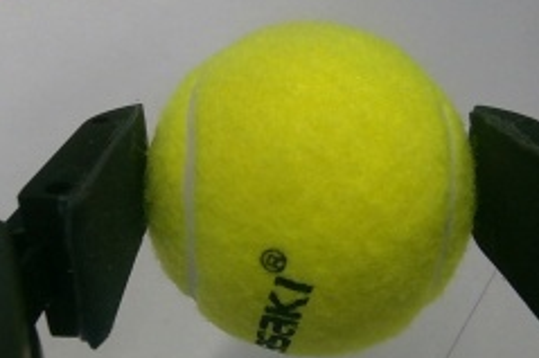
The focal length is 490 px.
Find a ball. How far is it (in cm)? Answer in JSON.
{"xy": [310, 188], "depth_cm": 8.3}
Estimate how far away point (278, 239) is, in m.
0.086
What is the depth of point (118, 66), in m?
0.258
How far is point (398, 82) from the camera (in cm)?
9.1
